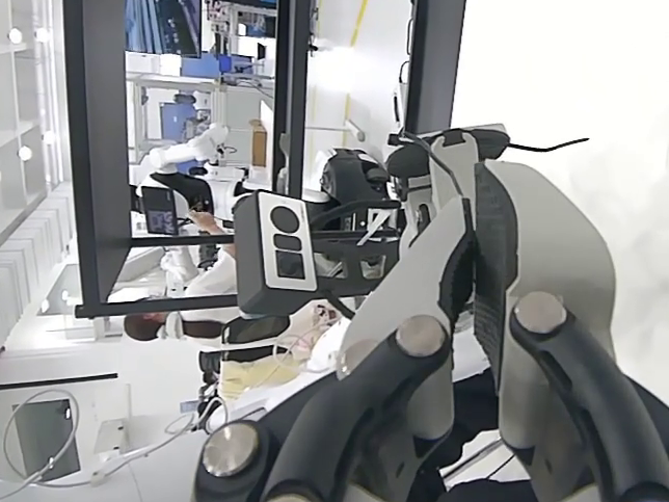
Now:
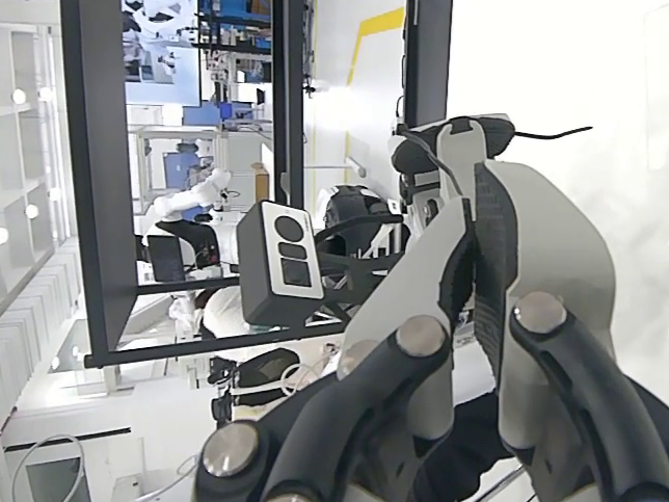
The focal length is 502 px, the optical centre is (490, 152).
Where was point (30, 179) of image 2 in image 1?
[24, 120]
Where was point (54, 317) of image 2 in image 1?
[45, 260]
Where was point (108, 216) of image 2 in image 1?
[103, 166]
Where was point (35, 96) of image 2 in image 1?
[32, 36]
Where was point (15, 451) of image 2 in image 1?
[1, 390]
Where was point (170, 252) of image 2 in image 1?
[164, 204]
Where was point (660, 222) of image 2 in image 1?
out of view
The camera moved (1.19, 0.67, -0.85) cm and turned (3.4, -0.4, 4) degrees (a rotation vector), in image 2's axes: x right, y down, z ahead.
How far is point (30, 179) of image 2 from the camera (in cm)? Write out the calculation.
Match in image 1: (24, 120)
Lens distortion: too large to triangulate
Estimated depth: about 387.6 cm
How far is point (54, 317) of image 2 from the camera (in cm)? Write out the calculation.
Match in image 1: (45, 260)
Lens distortion: too large to triangulate
Estimated depth: about 360.2 cm
